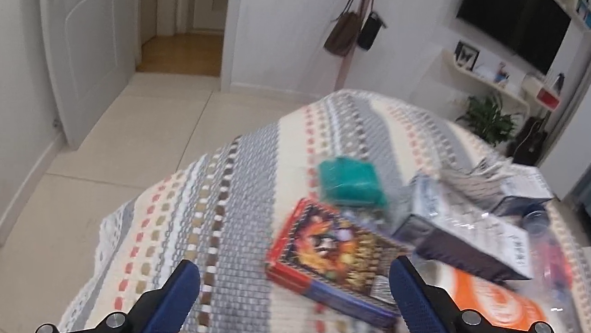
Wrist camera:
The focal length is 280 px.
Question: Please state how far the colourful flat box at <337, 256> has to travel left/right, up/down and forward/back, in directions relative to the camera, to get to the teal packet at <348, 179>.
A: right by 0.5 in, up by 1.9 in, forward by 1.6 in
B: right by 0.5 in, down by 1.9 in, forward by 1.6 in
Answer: A

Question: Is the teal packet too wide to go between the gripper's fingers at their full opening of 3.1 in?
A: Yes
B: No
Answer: B

